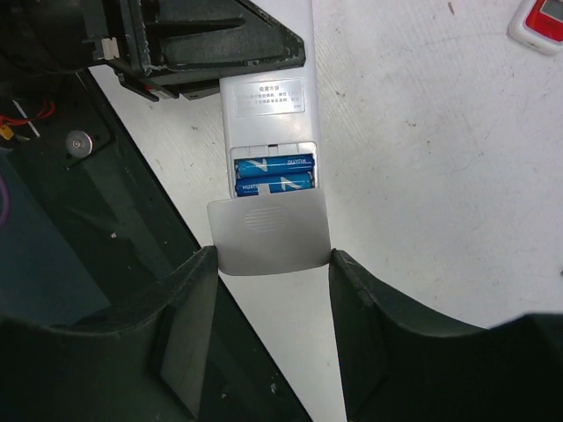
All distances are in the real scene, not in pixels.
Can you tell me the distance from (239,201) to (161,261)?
0.968ft

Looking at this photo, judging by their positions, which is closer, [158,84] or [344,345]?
[344,345]

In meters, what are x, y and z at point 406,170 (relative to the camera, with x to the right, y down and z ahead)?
(0.135, -0.041, 0.367)

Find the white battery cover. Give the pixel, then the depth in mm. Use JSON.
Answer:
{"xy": [268, 233], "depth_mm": 146}

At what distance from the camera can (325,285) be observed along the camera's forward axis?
0.401 m

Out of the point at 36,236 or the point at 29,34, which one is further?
the point at 36,236

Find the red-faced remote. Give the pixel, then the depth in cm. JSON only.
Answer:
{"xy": [538, 22], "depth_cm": 31.5}

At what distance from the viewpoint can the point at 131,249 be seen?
403mm

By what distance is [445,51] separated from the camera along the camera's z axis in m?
0.339

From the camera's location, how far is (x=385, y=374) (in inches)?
2.61

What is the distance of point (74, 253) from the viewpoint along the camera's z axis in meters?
0.409

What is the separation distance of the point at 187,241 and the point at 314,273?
150mm

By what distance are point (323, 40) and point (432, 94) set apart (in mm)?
123

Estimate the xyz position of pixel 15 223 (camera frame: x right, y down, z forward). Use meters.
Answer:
(-0.312, 0.016, 0.404)

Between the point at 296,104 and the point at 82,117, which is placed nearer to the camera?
the point at 296,104

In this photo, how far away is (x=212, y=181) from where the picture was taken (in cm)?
38.2

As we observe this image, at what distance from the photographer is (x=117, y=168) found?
384 mm

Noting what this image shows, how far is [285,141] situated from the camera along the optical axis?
19.2 cm

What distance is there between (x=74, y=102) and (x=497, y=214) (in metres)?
0.470
